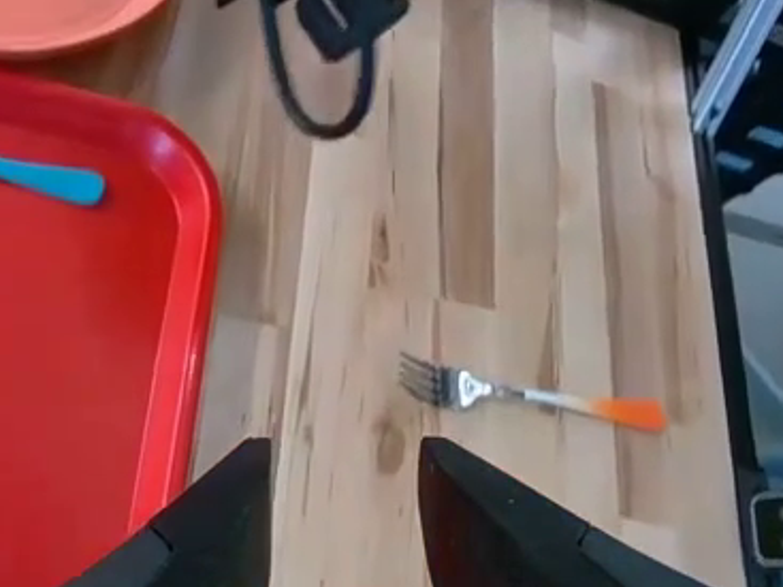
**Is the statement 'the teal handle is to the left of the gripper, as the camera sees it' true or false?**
true

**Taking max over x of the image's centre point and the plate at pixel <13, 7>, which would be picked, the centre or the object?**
the centre

